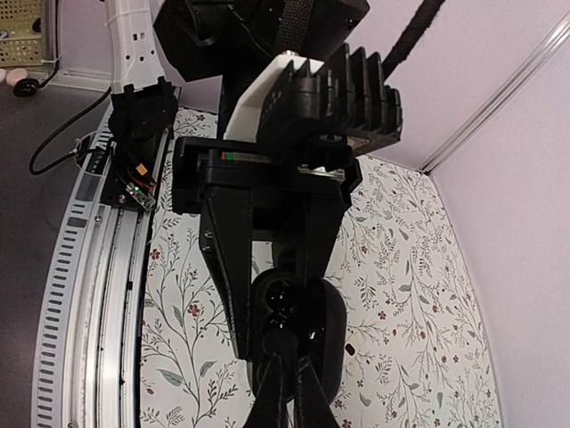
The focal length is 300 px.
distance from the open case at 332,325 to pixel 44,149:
0.51 m
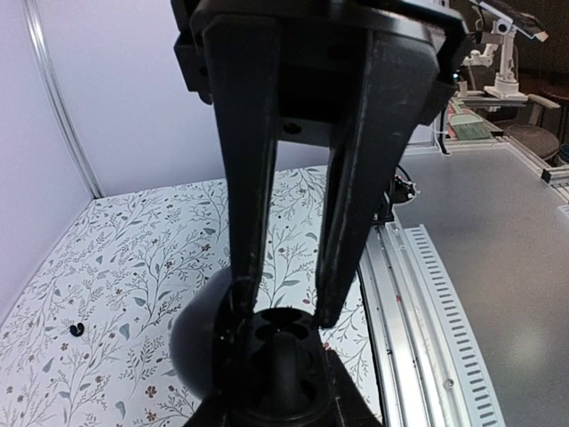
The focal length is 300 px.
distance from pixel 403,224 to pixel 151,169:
0.68 m
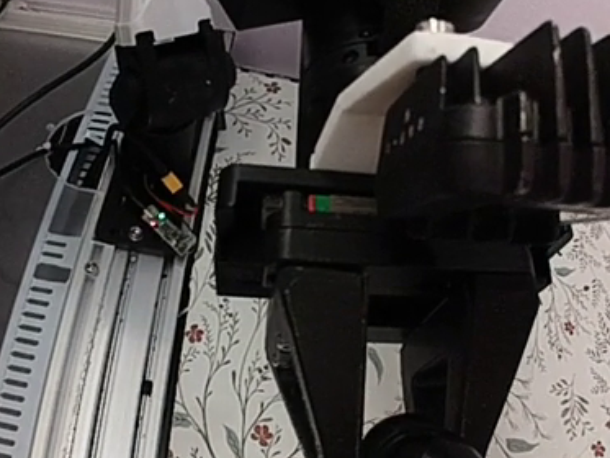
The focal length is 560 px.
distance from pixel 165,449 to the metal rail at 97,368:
0.08 m
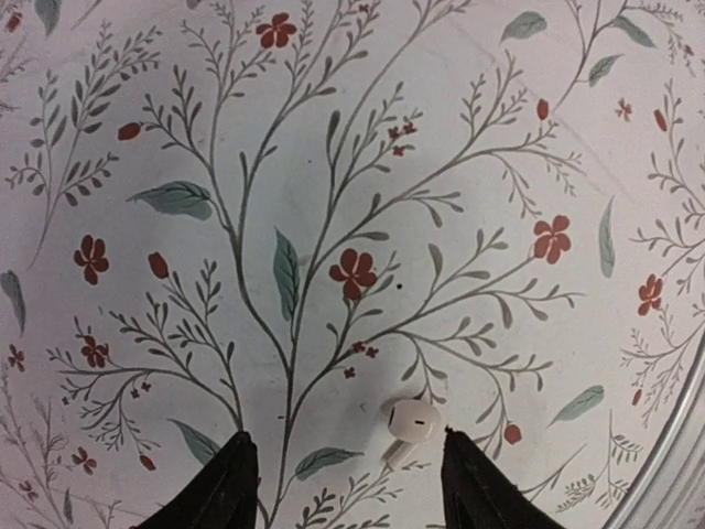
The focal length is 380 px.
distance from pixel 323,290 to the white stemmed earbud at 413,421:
0.06 m
